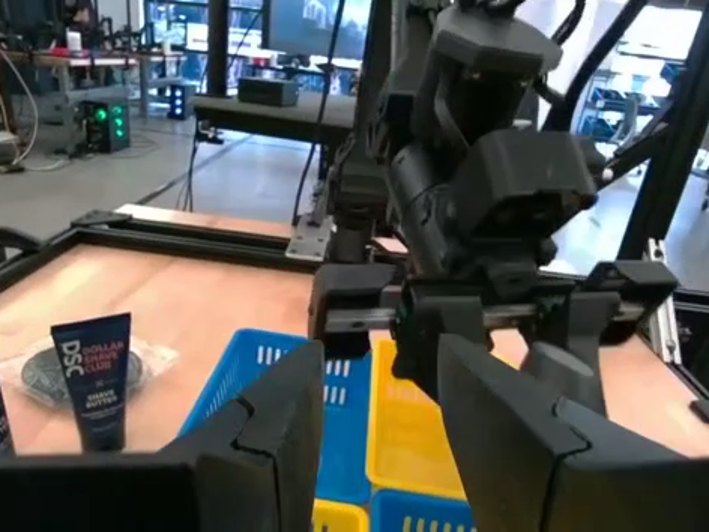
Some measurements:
Compared with the jaws, the dark navy tube @ 93,338 is off to the left.
Ignoring sideways offset, the dark navy tube @ 93,338 is ahead of the fingertips along the gripper's pointing direction by 17.1 cm.
